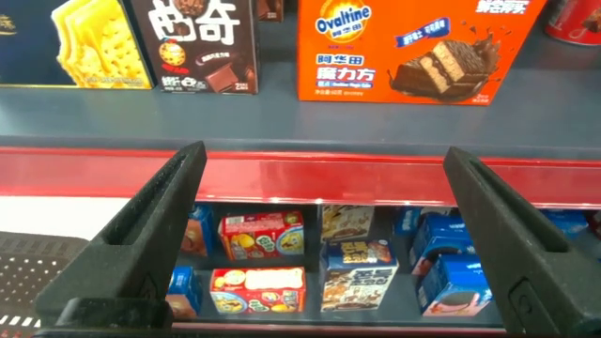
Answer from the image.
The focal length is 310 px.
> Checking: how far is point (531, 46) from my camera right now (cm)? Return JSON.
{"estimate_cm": 33.1}
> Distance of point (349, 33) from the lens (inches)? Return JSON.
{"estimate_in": 8.4}
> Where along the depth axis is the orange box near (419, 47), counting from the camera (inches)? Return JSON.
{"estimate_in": 8.7}
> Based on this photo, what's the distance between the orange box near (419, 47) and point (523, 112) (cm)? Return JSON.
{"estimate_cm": 11.4}
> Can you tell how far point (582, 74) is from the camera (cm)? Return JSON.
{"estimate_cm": 29.6}
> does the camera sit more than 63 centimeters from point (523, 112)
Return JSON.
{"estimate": false}
